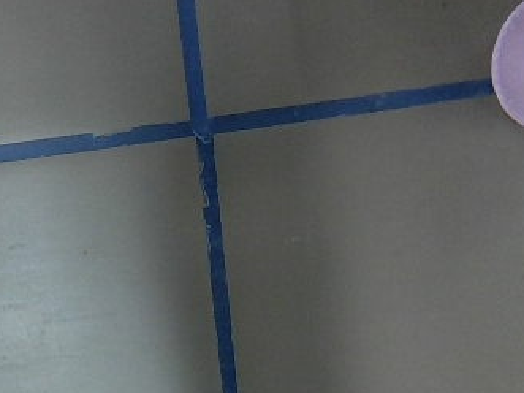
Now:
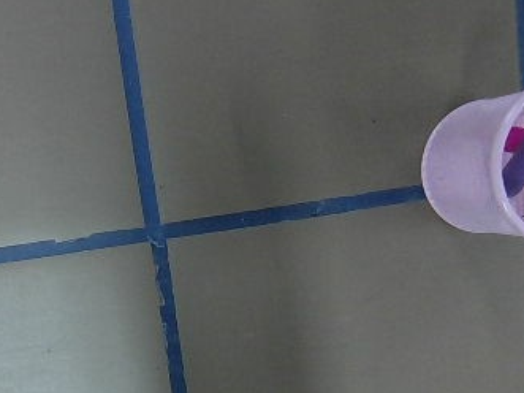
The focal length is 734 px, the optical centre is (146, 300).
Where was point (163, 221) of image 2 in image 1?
[211, 114]
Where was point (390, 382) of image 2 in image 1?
[441, 292]
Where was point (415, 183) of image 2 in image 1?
[483, 75]
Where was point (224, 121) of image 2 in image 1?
[280, 2]
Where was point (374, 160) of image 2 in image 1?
[440, 51]
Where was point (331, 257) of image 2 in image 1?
[388, 157]
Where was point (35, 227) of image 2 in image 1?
[72, 118]
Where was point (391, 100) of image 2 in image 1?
out of view
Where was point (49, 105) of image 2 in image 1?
out of view
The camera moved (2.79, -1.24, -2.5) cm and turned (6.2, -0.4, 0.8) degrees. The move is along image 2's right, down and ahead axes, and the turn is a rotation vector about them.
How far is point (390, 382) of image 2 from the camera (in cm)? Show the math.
Same point in image 1: (441, 292)
Lens distortion: small
Without the rotation = (441, 292) rotated by (-6.2, 0.4, -0.8) degrees = (449, 368)
Parallax in x = 449 - 390 = 59 px
Pixels from centre = 449 - 146 = 303 px
Depth = (focal length * move right - pixels from centre * move ahead) / parallax = (734 * 2.79 - 303 * (-2.5)) / 59 = (2047.86 - (-757.5)) / 59 = 2805.36 / 59 = 47.5 cm
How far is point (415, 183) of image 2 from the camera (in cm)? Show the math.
Same point in image 1: (483, 75)
Lens distortion: small
Without the rotation = (483, 75) rotated by (-6.2, 0.4, -0.8) degrees = (477, 154)
Parallax in x = 477 - 415 = 62 px
Pixels from centre = 477 - 146 = 331 px
Depth = (focal length * move right - pixels from centre * move ahead) / parallax = (734 * 2.79 - 331 * (-2.5)) / 62 = (2047.86 - (-827.5)) / 62 = 2875.36 / 62 = 46.4 cm
